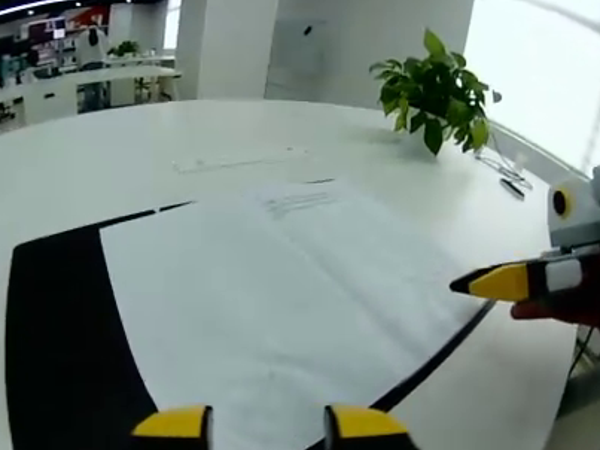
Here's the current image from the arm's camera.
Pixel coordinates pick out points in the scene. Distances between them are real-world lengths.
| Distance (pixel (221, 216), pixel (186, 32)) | 291.0 centimetres. |
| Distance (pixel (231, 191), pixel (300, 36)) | 333.9 centimetres. |
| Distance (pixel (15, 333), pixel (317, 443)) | 25.3 centimetres. |
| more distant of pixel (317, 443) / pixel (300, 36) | Pixel (300, 36). |
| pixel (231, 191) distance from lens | 43.2 centimetres. |
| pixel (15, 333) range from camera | 16.6 centimetres. |
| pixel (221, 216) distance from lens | 35.5 centimetres. |
